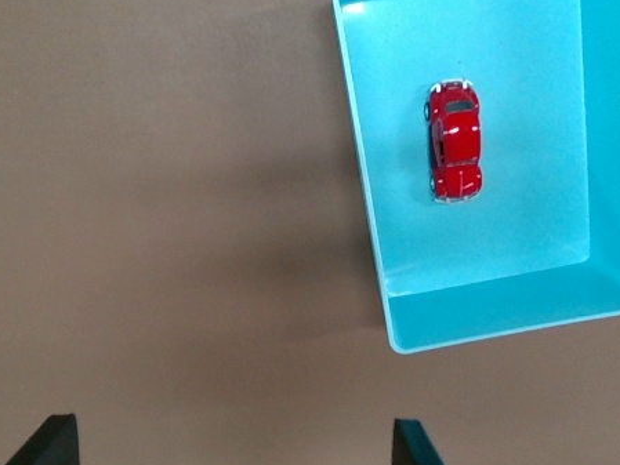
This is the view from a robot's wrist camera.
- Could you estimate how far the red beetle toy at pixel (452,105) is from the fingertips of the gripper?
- Approximately 39.9cm.
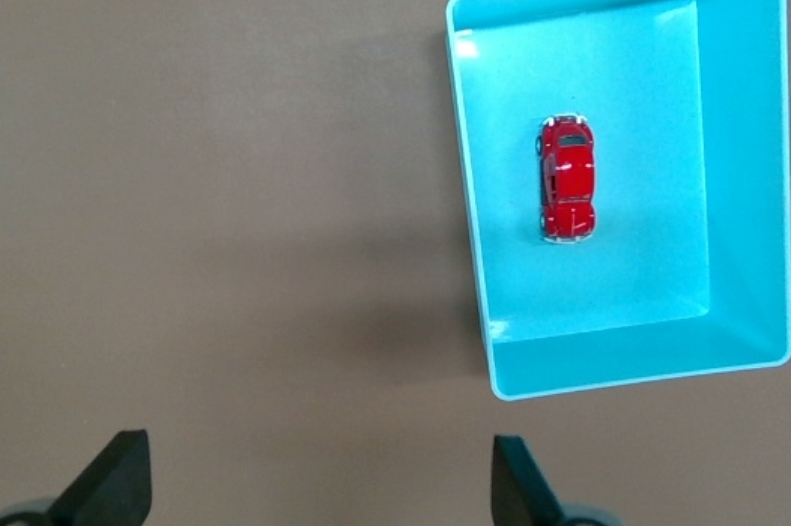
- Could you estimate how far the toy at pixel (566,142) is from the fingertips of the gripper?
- Approximately 40.6cm.
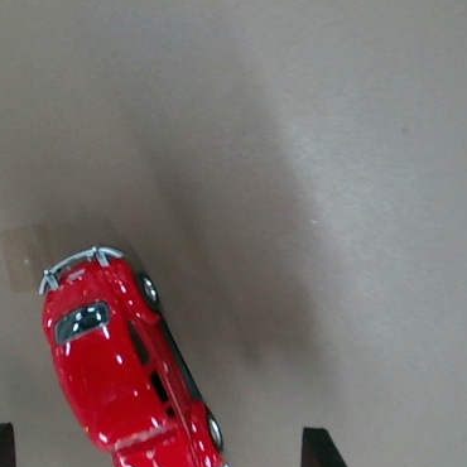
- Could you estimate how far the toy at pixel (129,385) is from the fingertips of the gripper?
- Approximately 2.5cm.
